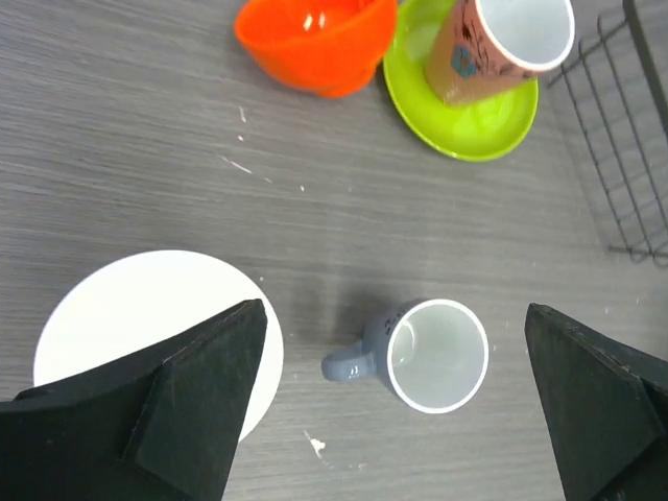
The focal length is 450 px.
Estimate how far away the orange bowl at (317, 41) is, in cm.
28.2
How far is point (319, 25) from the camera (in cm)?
32.7
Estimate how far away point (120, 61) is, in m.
0.297
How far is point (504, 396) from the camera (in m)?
0.392
